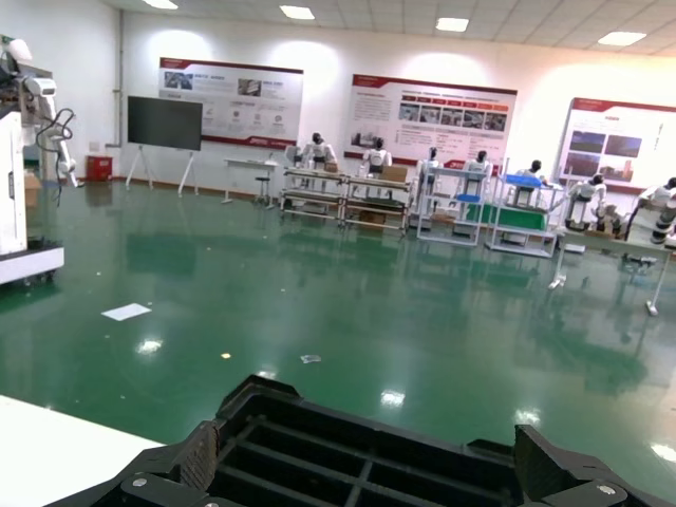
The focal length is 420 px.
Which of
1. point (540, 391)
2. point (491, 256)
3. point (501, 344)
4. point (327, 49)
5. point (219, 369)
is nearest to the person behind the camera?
point (219, 369)

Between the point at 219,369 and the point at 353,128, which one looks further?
the point at 353,128

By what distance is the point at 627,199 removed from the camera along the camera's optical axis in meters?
5.955

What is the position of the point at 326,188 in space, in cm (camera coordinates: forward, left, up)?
(635.6, 20.4, 103.7)

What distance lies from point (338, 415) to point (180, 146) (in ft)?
23.141

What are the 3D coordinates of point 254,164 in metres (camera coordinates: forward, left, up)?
(6.713, 1.397, 1.492)

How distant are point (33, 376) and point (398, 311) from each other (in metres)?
2.307

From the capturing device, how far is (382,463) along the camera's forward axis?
442 mm

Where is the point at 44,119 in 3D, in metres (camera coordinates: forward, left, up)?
(2.692, 1.943, 0.898)

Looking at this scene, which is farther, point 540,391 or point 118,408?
point 540,391

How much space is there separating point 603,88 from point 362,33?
362.4 cm

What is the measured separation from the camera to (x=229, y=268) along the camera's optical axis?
370.9cm

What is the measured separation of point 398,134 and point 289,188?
1882 millimetres

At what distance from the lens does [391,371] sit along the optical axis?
232.8 centimetres

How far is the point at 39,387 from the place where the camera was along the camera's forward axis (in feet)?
5.905

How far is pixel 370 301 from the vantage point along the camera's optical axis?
3.361 m

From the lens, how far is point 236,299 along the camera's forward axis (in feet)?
10.022

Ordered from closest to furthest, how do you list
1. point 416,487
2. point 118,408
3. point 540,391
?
point 416,487
point 118,408
point 540,391

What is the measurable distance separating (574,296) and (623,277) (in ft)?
5.212

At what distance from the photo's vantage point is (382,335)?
9.085 feet

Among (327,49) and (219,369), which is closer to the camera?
(219,369)

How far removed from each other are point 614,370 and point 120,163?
7.671 metres

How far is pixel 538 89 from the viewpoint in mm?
6029
